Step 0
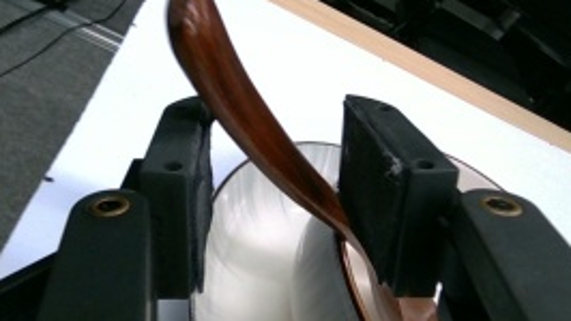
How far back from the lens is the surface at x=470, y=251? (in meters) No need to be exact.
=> 0.07
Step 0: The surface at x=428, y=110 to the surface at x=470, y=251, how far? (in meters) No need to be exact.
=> 0.33
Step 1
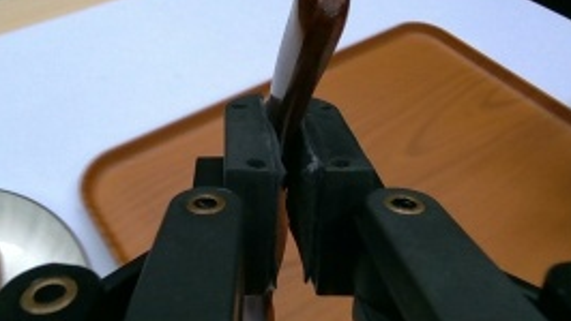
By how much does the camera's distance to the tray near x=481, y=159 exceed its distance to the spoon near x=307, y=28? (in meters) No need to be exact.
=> 0.31
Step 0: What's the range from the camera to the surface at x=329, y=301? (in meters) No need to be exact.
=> 0.13
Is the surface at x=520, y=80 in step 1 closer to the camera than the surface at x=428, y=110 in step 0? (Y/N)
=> N
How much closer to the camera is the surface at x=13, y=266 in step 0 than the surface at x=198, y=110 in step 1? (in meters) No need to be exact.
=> 0.23
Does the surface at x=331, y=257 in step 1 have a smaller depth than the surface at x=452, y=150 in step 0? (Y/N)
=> Y
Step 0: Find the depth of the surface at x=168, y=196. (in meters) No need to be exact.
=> 0.08
